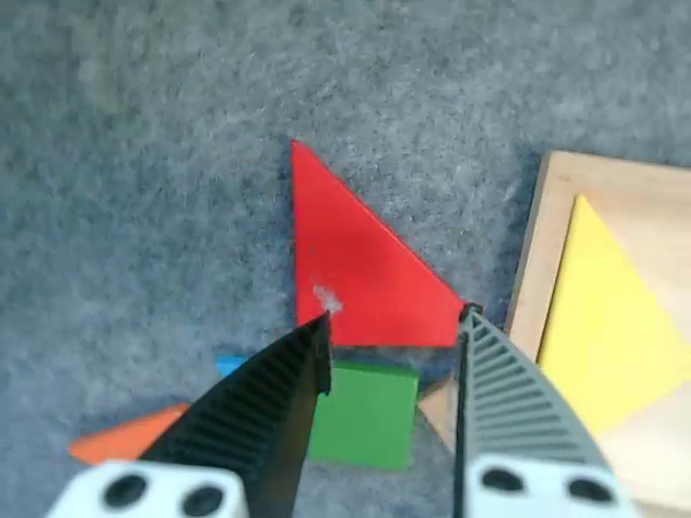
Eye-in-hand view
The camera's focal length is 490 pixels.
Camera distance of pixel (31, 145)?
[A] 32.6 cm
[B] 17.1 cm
[B]
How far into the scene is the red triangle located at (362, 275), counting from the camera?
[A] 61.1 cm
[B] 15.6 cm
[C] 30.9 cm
[B]
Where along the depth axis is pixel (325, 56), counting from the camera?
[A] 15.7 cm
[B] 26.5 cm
[A]
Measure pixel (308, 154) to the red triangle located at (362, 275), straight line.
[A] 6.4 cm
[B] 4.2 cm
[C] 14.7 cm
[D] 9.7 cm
[B]
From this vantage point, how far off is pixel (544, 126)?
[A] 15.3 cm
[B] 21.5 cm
[A]
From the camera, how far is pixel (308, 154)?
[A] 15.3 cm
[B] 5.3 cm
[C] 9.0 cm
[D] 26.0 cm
[A]
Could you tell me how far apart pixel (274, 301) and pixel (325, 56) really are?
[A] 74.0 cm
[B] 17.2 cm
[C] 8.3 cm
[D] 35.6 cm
[C]
